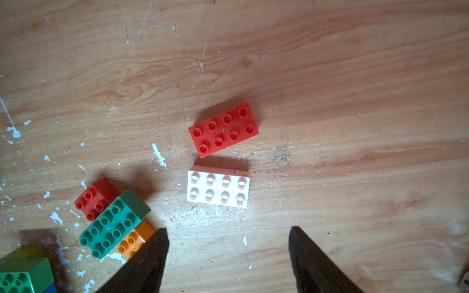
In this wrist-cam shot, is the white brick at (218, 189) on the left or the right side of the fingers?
The white brick at (218, 189)? left.

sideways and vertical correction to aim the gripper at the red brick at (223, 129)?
Adjust 0.7 cm to the left and 2.6 cm up.

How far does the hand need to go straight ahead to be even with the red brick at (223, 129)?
Looks like 8.8 cm.

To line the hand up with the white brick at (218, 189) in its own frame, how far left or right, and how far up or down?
In the gripper frame, pointing the fingers straight at the white brick at (218, 189) calls for a shift of 1.3 cm to the left and 2.8 cm down.

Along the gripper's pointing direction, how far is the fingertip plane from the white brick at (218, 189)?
7.0 cm.

